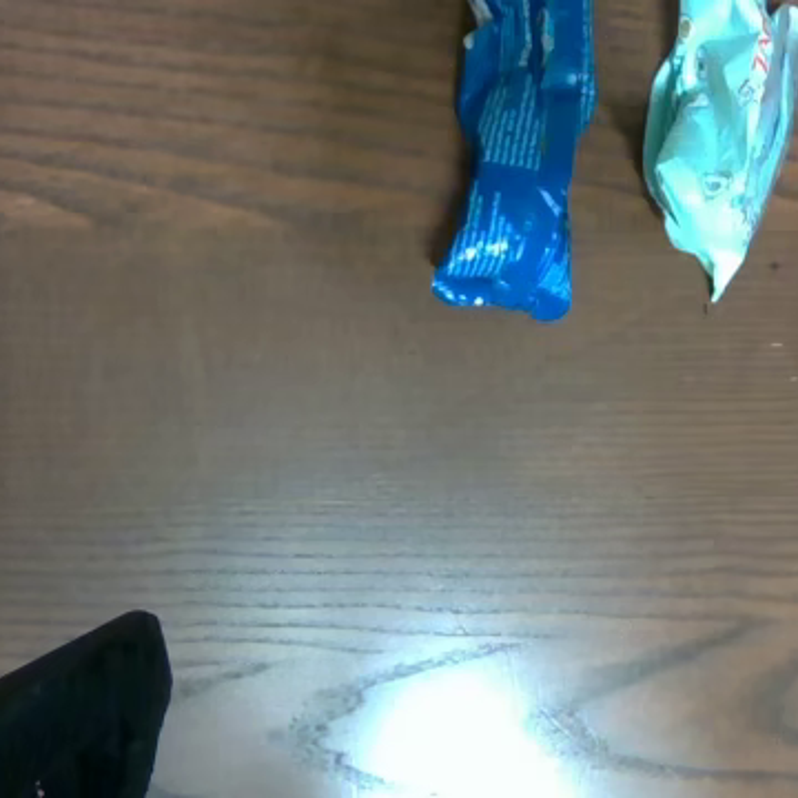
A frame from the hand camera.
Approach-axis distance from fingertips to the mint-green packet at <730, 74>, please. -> Approximately 0.235 m.
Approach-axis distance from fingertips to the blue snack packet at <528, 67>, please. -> Approximately 0.234 m.
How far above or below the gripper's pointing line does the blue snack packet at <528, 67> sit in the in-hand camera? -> Up by 0.066 m.
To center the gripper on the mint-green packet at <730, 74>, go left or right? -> Right.
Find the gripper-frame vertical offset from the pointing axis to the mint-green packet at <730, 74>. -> Up by 0.064 m.
